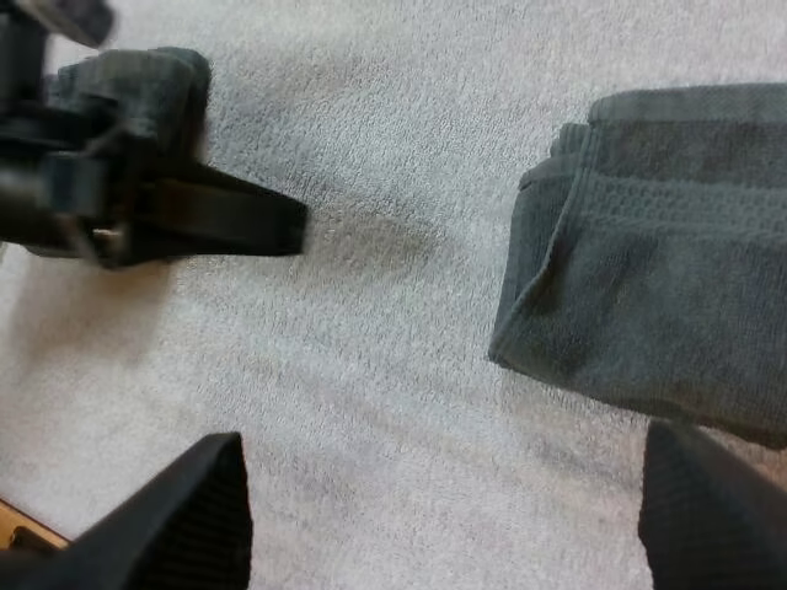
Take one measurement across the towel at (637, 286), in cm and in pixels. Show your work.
True size ~ 16.7 cm
Opposite edges: (637, 91), (637, 411)
Apparent size = 411 - 91 = 320 px
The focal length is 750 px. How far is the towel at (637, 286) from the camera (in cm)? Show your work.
Depth = focal length * true size / apparent size = 750 * 16.7 / 320 = 39.1 cm
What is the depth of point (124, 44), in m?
0.63
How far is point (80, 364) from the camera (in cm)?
56.9
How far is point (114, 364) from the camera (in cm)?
55.2
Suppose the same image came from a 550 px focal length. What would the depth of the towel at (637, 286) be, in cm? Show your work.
Depth = focal length * true size / apparent size = 550 * 16.7 / 320 = 28.7 cm
